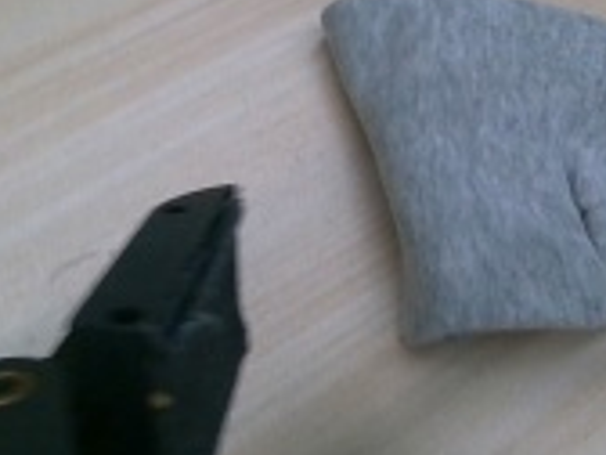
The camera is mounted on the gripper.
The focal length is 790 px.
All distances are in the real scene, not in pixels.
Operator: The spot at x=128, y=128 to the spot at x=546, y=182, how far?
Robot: I'd say 85mm.
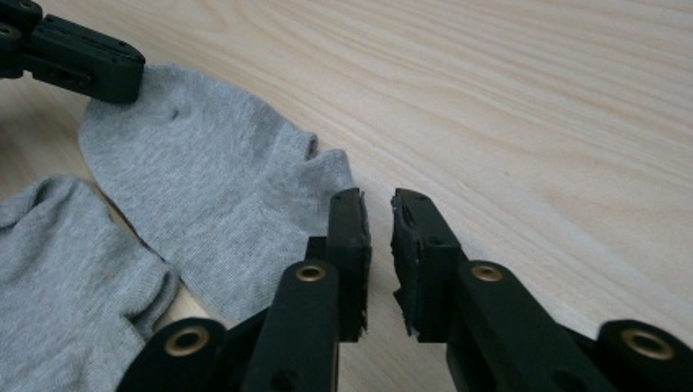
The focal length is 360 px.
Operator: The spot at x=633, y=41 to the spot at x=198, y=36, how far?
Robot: I'd say 232mm.
